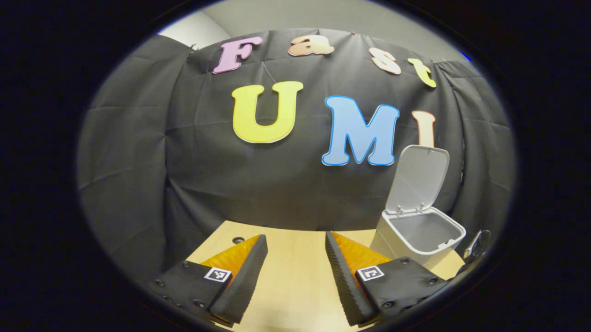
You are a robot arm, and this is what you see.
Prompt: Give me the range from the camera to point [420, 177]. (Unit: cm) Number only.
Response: 30.6

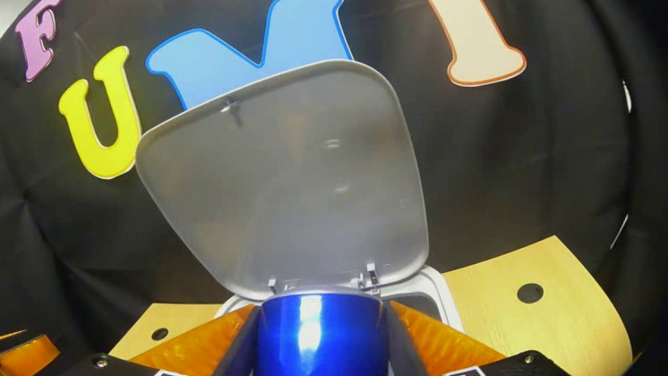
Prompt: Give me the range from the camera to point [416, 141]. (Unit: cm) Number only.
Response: 45.4

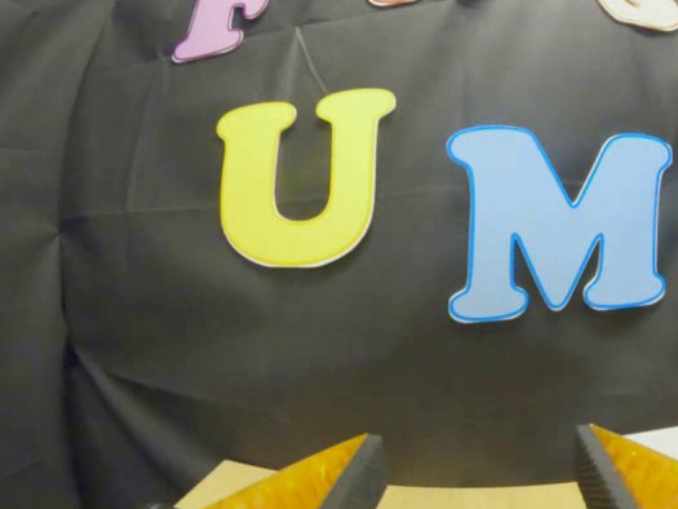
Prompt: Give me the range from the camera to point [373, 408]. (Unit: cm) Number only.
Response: 66.2

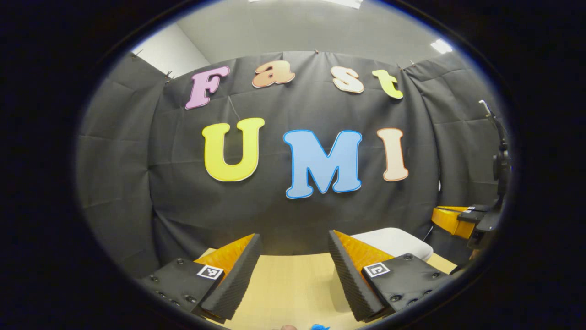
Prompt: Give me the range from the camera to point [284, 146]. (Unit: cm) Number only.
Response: 65.2

